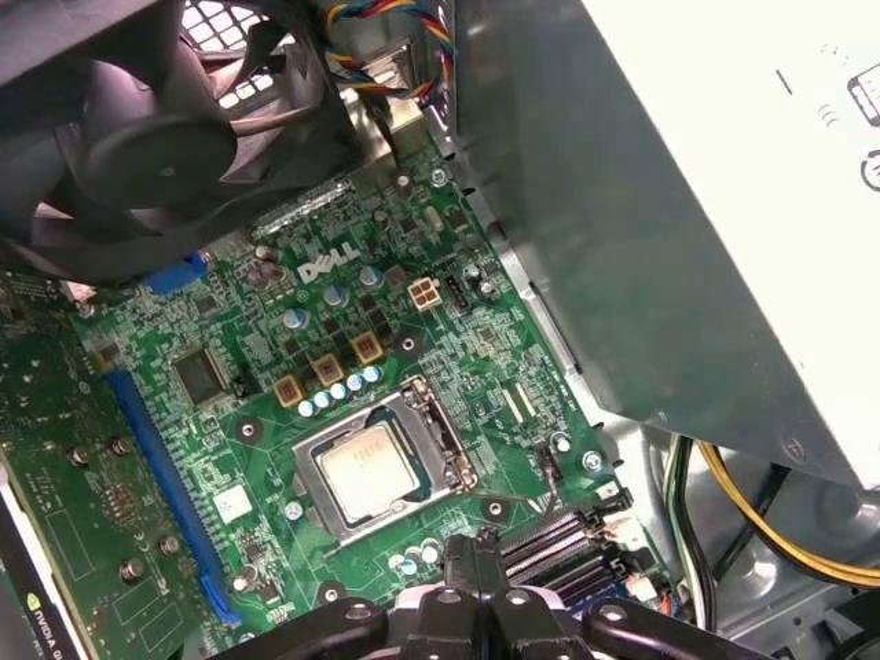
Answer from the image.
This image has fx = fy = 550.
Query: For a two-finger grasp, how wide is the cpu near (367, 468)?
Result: 3.3 centimeters
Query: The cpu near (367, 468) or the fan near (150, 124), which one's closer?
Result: The fan
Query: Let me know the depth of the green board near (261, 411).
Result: 22.6 centimeters
